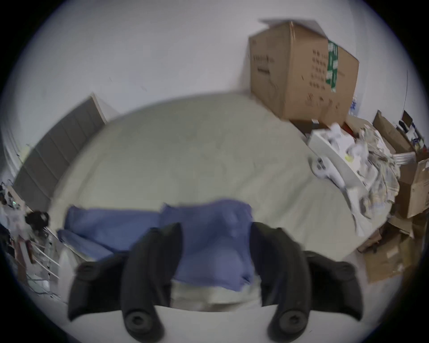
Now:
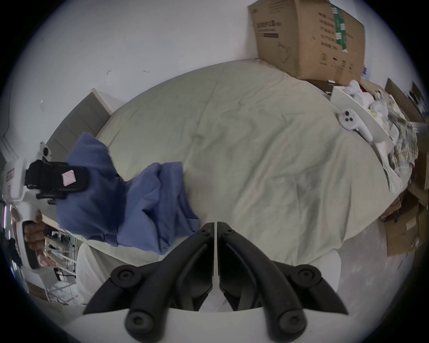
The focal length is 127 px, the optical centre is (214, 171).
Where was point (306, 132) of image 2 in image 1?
[273, 181]
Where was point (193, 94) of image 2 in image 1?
[180, 127]
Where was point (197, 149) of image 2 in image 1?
[174, 189]
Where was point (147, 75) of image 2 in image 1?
[143, 94]
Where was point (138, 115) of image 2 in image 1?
[128, 136]
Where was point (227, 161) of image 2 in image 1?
[197, 204]
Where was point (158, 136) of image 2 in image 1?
[143, 167]
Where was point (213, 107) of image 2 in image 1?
[195, 147]
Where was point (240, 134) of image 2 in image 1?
[212, 179]
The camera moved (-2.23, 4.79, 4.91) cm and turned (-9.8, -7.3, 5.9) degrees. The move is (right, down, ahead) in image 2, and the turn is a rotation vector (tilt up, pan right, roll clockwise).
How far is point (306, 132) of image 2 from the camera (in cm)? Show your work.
Same point in image 1: (273, 181)
Lens distortion: too large to triangulate
Depth by eye ≈ 23.5 cm
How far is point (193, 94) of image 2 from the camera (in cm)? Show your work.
Same point in image 1: (180, 127)
Lens distortion: too large to triangulate
Depth by eye ≈ 47.2 cm
